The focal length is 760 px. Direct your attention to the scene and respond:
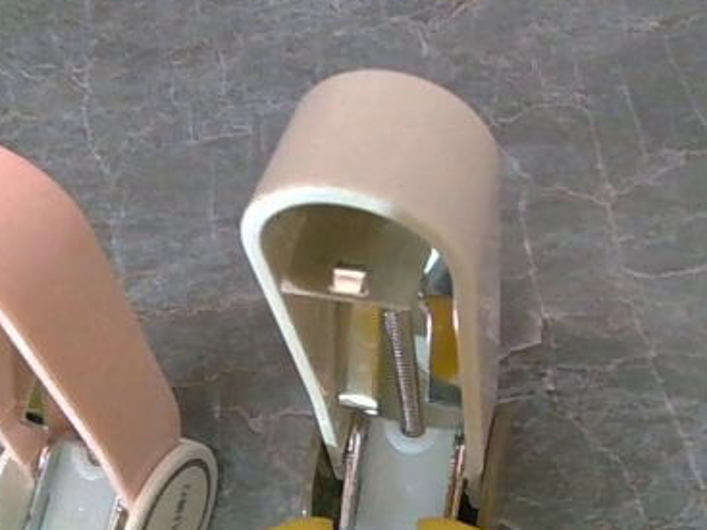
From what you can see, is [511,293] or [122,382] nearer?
[122,382]

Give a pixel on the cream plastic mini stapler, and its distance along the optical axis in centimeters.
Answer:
[392, 203], 6.3 centimeters

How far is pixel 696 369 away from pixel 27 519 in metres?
0.11

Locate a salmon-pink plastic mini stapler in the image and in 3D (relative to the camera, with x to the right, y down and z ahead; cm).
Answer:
(26, 299), at (-3.5, 0.4, 8.1)

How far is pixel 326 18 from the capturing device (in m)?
0.15

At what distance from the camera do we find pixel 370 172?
0.06 m

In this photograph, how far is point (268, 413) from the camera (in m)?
0.14

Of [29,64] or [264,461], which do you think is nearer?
[264,461]

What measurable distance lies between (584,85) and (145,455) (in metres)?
0.10

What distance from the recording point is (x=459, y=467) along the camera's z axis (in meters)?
0.10

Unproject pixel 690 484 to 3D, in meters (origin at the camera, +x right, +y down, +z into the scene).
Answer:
(0.053, 0.035, 0.116)

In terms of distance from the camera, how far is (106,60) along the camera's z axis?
15.7cm

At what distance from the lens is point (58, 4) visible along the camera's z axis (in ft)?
0.54

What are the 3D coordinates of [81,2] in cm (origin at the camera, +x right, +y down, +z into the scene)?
(-5.7, -5.6, 16.1)

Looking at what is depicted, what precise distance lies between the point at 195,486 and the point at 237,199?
0.05 m

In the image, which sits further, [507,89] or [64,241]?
[507,89]

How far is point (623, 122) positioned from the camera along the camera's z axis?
0.419 feet

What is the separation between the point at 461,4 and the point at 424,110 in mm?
78

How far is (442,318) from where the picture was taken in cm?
8.8
